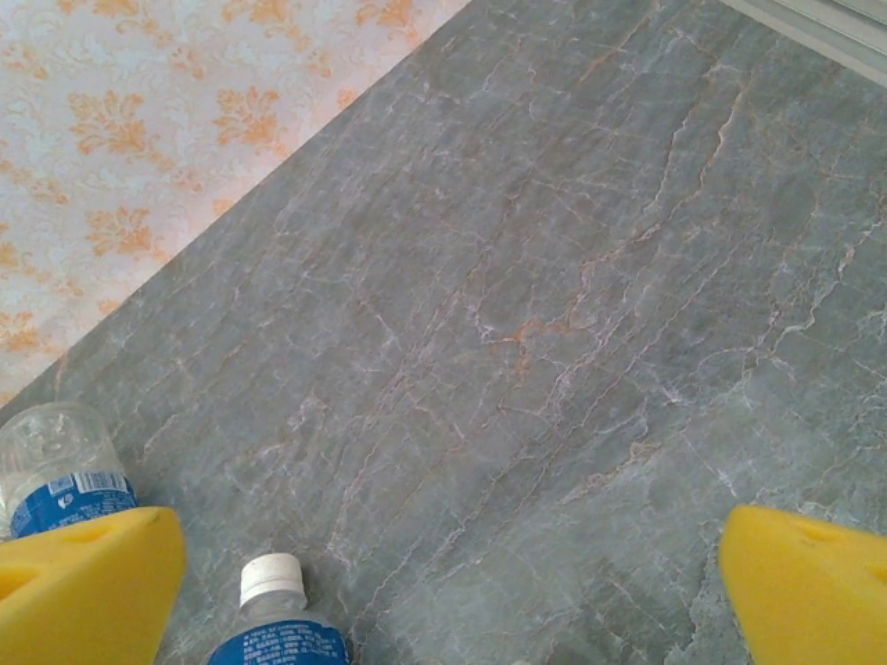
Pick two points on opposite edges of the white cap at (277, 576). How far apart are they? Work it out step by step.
Real size: about 3.0 cm
Opposite edges: (241, 582), (301, 573)
Size in the image = sqrt((301 - 241)^2 + (582 - 573)^2) = 61 px
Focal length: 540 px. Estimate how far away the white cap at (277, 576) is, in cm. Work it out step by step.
Depth = focal length * real size / size in the image = 540 * 3.0 / 61 = 26.6 cm
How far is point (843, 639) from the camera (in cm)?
6.7
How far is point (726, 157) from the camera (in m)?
0.275
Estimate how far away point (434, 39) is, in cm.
41.6
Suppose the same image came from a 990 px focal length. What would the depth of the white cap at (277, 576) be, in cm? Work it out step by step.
Depth = focal length * real size / size in the image = 990 * 3.0 / 61 = 48.7 cm
